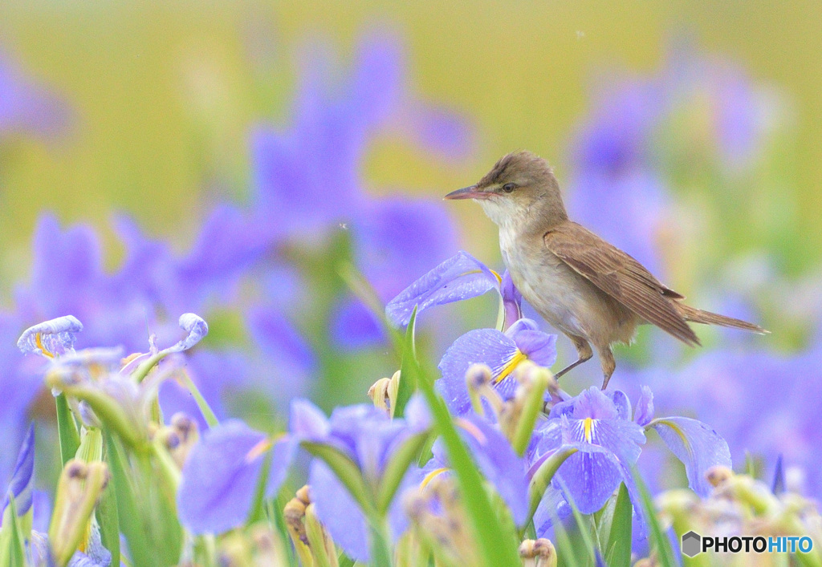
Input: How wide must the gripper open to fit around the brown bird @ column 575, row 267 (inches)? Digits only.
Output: 1.9
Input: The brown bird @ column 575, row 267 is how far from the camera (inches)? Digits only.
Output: 27.9
